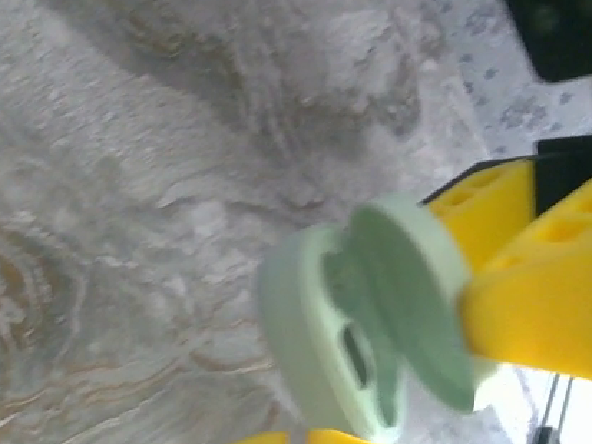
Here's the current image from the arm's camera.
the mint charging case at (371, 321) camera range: 5.3 inches
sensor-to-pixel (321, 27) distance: 15.1 inches
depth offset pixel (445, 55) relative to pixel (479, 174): 15.8 inches
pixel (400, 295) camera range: 5.1 inches
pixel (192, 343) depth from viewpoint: 8.6 inches
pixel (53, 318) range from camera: 7.0 inches
